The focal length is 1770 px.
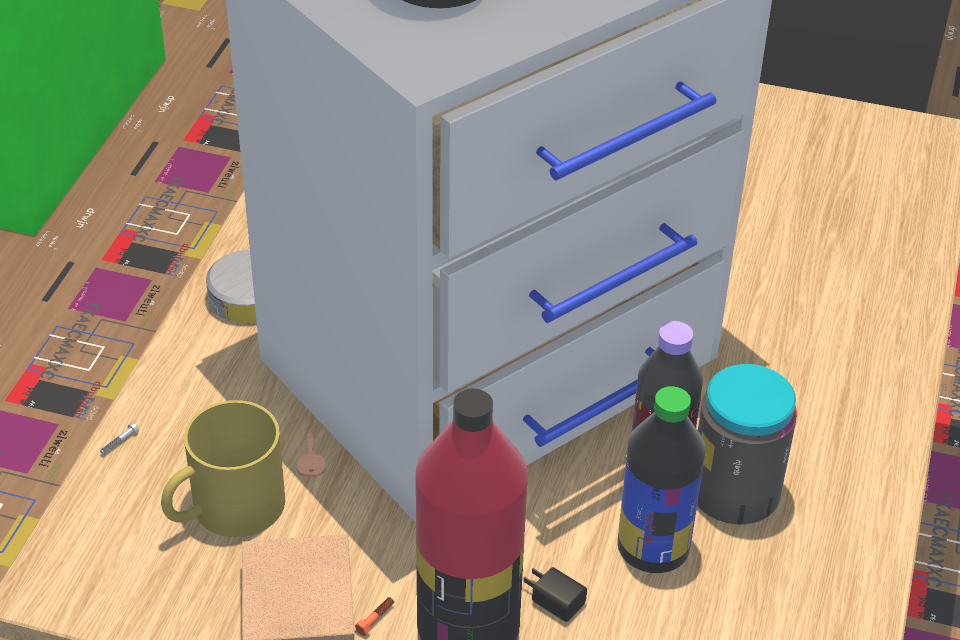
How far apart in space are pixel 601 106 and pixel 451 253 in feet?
0.561

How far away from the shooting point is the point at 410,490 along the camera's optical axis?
5.352 ft

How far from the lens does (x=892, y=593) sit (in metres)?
1.602

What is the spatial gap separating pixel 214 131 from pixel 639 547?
173.4cm

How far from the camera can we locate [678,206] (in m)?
1.594

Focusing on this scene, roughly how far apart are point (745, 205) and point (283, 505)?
2.174 ft

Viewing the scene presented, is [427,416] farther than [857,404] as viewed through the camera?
No

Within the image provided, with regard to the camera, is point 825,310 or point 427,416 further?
point 825,310

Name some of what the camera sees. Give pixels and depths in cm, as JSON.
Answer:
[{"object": "mug", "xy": [231, 489], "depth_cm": 159.1}, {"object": "bolt", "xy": [373, 617], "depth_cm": 156.1}]

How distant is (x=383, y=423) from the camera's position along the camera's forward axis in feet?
5.306

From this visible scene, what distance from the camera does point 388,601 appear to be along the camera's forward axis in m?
1.574

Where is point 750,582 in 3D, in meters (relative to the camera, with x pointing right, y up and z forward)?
(0.245, -0.238, 1.609)

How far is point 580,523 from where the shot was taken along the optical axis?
165.6cm

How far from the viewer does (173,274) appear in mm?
2853

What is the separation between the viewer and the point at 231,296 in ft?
5.978

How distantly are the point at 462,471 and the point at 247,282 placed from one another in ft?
1.841

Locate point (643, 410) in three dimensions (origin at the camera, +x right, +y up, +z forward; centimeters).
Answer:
(14.9, -8.3, 162.0)

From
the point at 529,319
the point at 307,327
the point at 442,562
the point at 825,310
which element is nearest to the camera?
the point at 442,562
